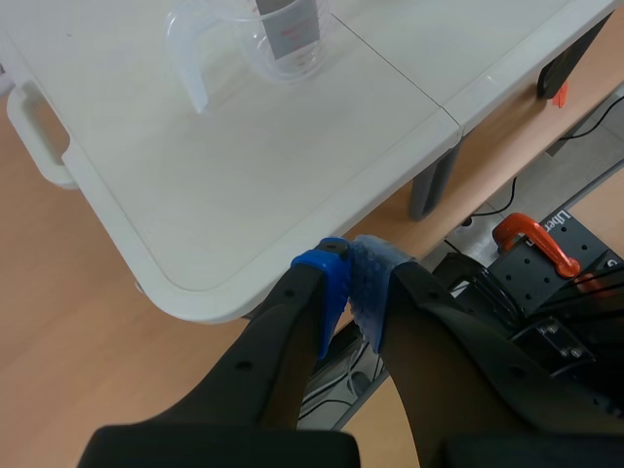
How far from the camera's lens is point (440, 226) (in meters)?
0.499

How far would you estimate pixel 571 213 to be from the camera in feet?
1.514

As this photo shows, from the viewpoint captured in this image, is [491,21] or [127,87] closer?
[491,21]

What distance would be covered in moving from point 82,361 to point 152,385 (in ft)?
0.371

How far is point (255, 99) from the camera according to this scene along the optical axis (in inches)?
13.26

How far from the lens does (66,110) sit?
0.368 meters

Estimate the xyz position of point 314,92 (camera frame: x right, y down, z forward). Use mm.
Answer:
(-1, -129, 329)

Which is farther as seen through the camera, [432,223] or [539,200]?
[539,200]

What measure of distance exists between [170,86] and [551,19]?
33.4 centimetres

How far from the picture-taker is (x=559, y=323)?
1.235 ft

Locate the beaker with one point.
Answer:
(256, 53)

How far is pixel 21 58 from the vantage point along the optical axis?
0.398 meters

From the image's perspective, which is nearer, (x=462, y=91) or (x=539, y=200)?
(x=462, y=91)

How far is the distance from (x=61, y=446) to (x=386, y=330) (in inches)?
22.78

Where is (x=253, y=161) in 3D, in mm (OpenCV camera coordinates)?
(-52, -67, 321)

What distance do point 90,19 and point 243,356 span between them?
471 millimetres

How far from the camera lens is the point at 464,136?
32.0cm

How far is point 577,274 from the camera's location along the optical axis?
0.433 metres
